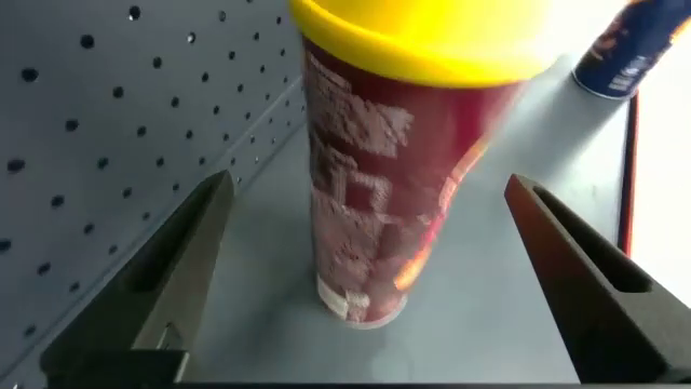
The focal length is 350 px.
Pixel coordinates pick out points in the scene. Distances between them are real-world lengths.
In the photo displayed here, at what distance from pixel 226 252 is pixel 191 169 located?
0.068 metres

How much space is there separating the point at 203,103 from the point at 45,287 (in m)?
0.130

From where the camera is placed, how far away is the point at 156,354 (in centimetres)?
6.3

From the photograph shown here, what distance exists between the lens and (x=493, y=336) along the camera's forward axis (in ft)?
0.762

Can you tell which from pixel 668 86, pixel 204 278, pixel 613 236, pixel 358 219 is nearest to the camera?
pixel 204 278

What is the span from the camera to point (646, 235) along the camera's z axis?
0.928ft

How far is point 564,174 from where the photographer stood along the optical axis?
31.3 cm

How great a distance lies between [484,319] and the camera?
0.239 metres

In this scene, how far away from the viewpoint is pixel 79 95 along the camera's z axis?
0.155 metres

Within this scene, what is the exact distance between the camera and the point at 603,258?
0.294 ft

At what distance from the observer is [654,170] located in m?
0.326

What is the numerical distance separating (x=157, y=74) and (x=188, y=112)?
0.033 m

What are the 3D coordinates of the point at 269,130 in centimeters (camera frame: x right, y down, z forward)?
(-6.3, -6.1, 30.3)

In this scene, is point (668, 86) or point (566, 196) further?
point (668, 86)

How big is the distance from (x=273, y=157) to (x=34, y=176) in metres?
0.187

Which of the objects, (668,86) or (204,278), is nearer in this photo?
(204,278)

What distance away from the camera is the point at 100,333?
2.63 inches

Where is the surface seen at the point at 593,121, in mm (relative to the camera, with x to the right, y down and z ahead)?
(254, -81, 355)

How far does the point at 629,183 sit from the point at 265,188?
31.8cm

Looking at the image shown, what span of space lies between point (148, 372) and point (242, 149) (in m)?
0.233

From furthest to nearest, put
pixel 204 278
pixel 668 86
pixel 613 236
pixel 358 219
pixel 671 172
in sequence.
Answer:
pixel 668 86, pixel 671 172, pixel 613 236, pixel 358 219, pixel 204 278

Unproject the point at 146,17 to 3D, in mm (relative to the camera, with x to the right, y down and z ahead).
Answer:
(-95, -89, 170)
